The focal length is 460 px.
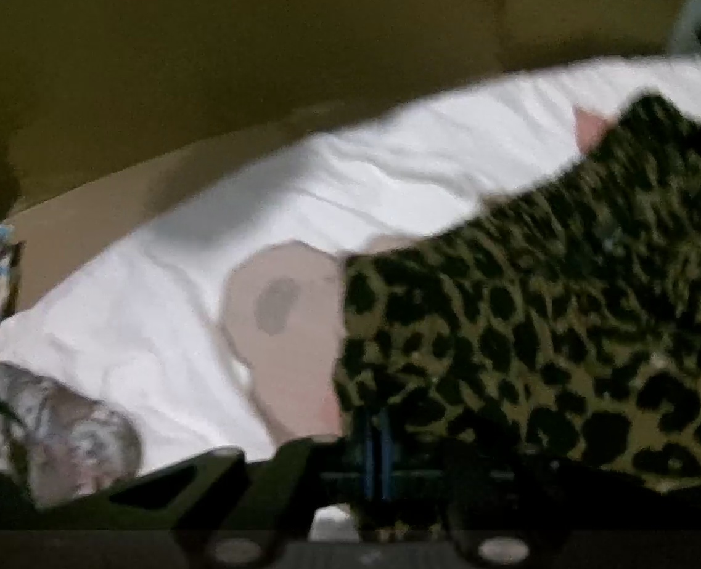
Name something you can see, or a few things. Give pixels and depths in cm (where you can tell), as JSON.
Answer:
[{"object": "bedding", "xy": [159, 319], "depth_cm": 23.0}, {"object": "leopard-print garment", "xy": [621, 337]}]

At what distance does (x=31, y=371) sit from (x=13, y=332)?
0.211 ft

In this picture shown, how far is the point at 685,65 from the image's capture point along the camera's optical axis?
34.8 centimetres

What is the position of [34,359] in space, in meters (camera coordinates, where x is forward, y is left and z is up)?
(0.228, 0.192, -0.043)

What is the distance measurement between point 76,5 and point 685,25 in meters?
0.605

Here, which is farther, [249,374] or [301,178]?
[301,178]

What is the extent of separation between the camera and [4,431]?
0.568ft

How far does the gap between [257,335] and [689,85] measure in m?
0.447

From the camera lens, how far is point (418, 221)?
251 mm

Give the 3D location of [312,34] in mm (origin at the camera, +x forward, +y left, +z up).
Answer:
(341, 34, 207)

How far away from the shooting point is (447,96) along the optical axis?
1.019ft

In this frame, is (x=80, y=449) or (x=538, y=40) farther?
(x=538, y=40)

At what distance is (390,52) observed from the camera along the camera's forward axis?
0.368m

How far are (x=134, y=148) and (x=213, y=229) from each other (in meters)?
0.191

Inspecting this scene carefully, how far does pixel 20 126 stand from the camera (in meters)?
0.328

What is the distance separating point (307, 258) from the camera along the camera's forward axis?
23.7 centimetres

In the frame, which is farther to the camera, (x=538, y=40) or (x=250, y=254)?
(x=538, y=40)

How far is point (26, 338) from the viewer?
24.1 centimetres
